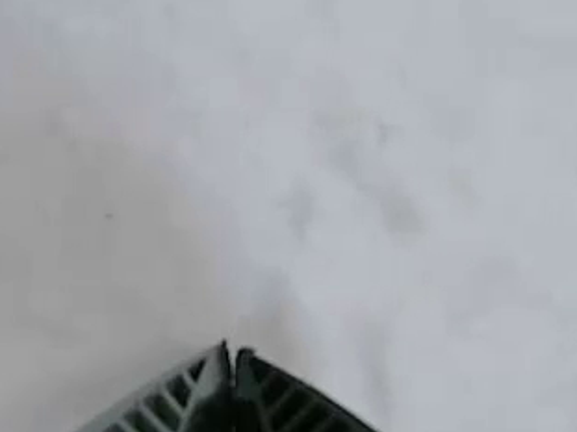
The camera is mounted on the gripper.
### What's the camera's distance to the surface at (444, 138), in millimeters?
I'd say 119 mm.

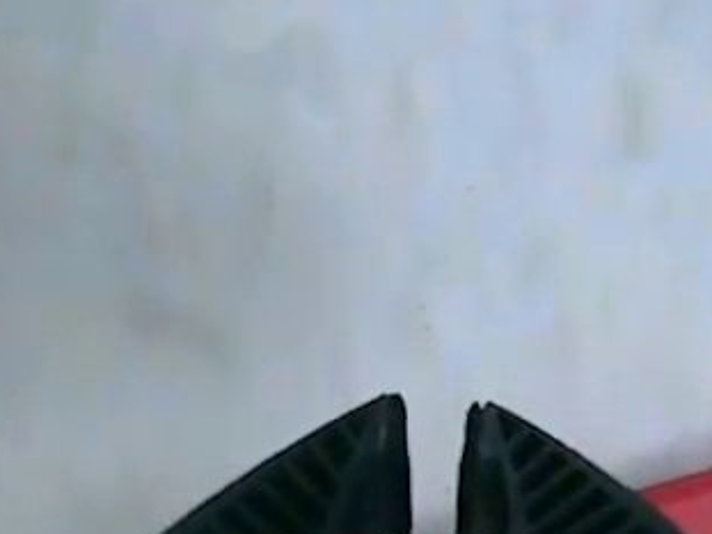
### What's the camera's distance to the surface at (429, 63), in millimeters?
I'd say 165 mm.

